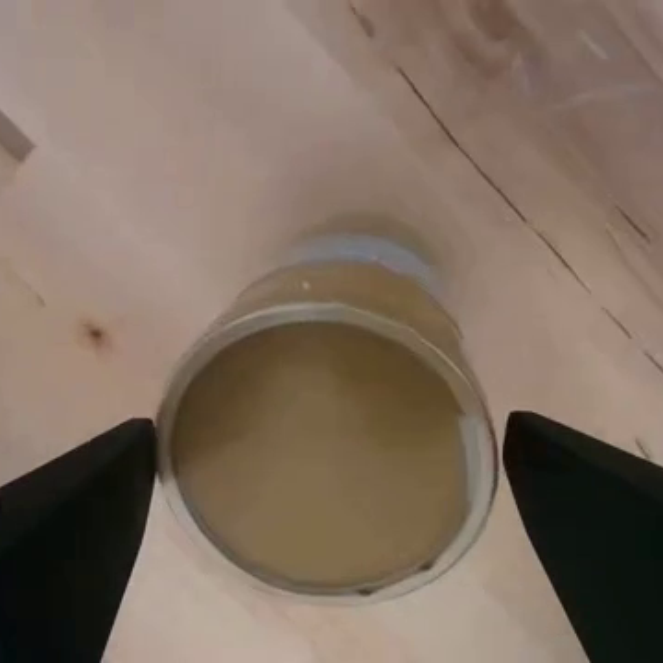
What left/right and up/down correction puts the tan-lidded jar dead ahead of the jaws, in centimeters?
left: 0.2; down: 0.5
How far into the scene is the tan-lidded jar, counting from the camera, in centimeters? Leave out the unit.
10.9
